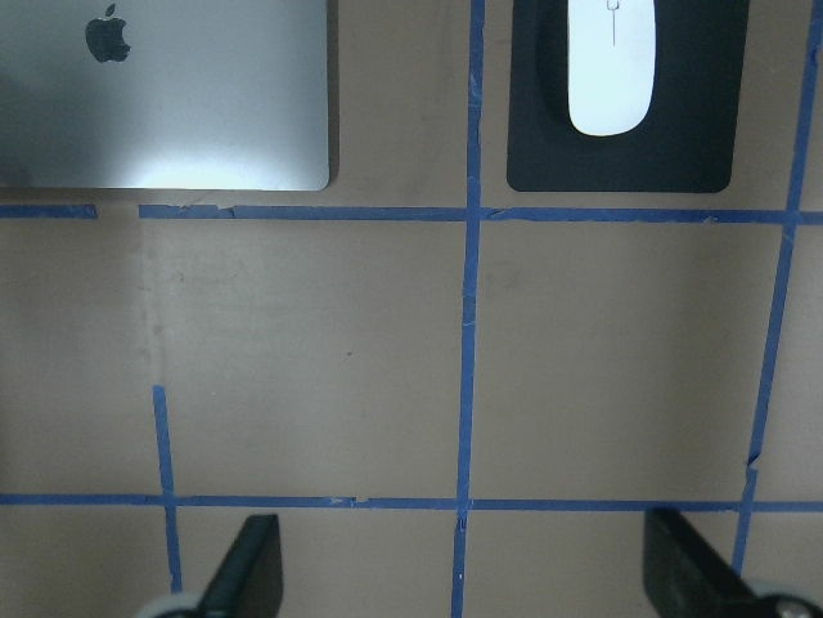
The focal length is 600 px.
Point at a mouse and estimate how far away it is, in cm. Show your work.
Location: (612, 32)
Edge pixels: (569, 68), (655, 68)
Span in the image = 655 − 569 = 86 px
Real span ≈ 5.8 cm
Distance from the camera = focal length × real span ÷ span in the image = 600 × 5.8 ÷ 86 = 40.5 cm
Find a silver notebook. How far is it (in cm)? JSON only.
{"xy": [130, 93], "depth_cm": 42.1}
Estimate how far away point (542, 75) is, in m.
0.425
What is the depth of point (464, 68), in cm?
42.4
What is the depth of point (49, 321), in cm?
46.7
